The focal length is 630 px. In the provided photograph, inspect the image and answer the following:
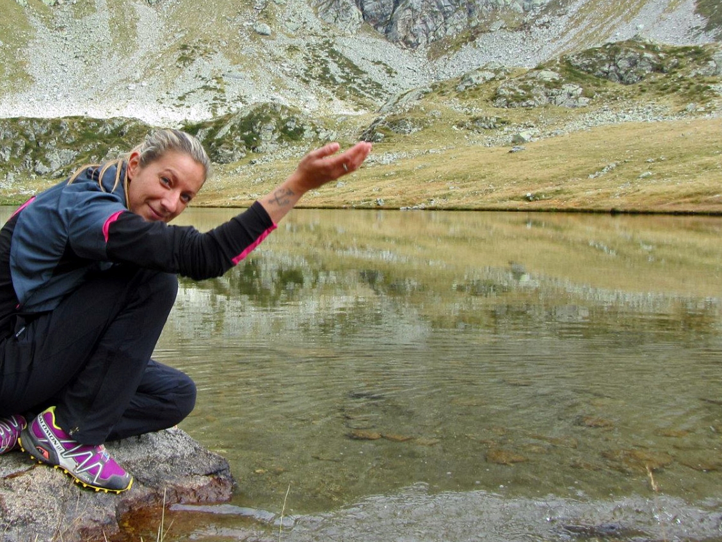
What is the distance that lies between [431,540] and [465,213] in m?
49.5

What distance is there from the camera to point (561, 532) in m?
4.02

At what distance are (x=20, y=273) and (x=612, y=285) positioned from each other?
1409 cm

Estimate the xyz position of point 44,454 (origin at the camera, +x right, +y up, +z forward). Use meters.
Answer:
(-2.19, -1.27, 4.22)

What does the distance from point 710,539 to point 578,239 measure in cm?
2498

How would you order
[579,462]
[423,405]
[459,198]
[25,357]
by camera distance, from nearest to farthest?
[25,357] → [579,462] → [423,405] → [459,198]

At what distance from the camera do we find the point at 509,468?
5.04 m

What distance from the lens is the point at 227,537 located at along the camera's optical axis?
3.96 m

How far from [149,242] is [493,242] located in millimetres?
24550

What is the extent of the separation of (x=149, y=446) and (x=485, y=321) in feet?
24.9

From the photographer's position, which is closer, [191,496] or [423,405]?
[191,496]

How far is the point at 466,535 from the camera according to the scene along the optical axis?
3.98 meters

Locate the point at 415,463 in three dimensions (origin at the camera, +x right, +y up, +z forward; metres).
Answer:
(0.45, -1.58, 5.15)

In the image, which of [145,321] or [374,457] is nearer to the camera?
[145,321]

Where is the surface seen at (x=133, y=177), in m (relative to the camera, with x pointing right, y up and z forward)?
(-1.51, 0.62, 4.13)

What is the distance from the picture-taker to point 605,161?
221 ft

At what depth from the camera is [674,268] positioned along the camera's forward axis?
18367mm

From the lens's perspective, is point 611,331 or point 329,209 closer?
point 611,331

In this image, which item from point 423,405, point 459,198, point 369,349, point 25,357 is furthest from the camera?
point 459,198

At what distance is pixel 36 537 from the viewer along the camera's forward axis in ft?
12.3

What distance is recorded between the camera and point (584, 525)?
13.5 feet

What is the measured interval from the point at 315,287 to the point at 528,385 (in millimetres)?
8853

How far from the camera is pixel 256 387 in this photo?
7.32 m
